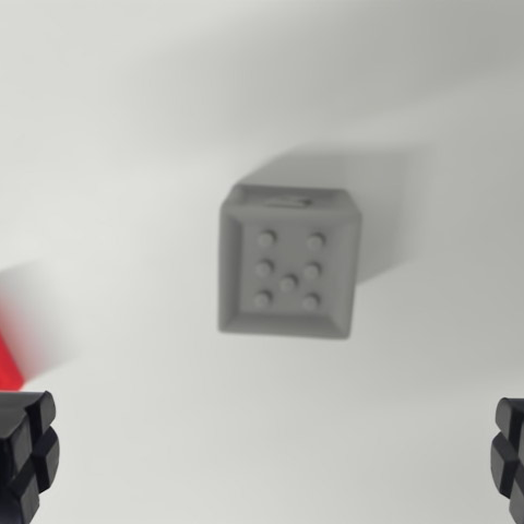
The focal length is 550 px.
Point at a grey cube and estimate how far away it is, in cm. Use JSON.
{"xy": [289, 239], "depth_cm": 21.8}
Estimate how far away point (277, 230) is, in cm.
21.7
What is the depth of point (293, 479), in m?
0.310
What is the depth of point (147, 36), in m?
0.243
